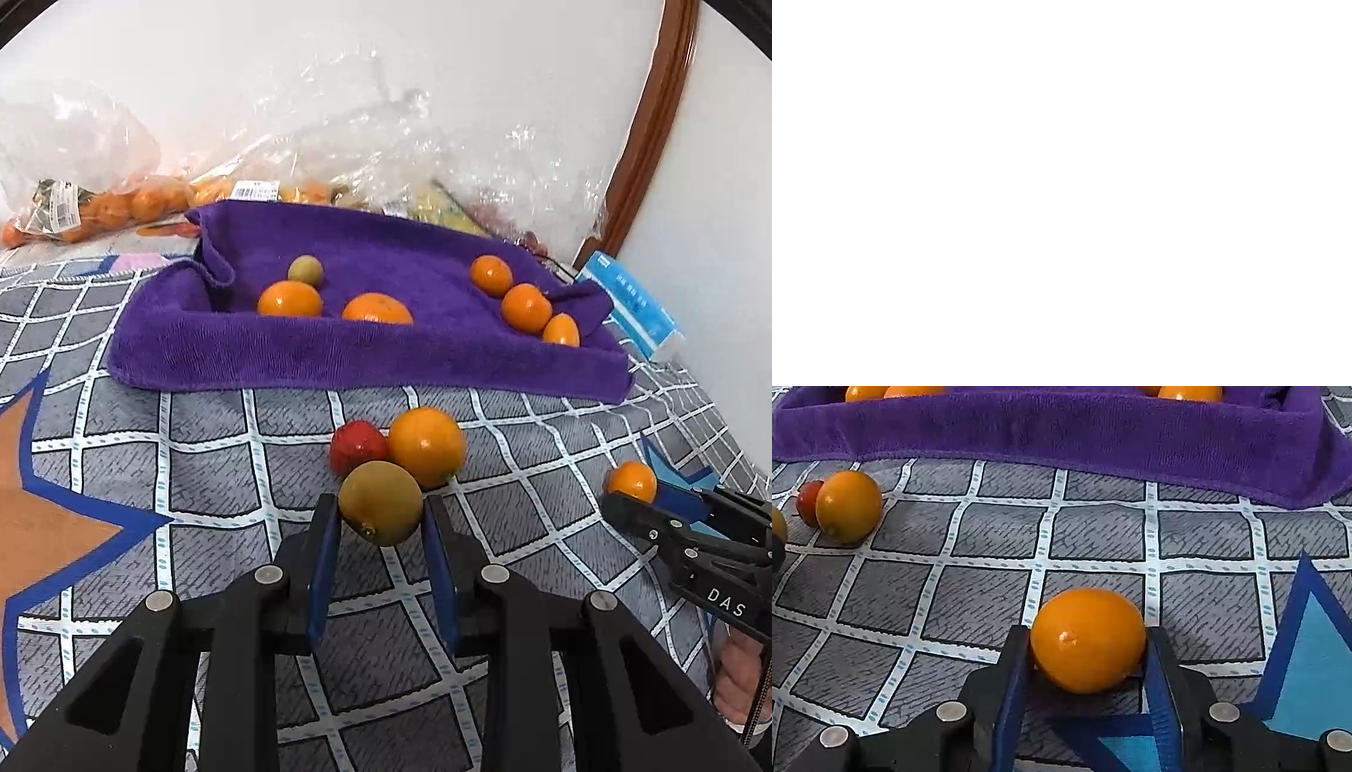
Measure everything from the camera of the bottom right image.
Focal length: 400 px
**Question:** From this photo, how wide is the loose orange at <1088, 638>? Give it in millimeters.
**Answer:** About 33 millimeters across.

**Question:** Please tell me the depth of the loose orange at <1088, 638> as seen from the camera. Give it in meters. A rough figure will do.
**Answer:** Depth: 0.10 meters.

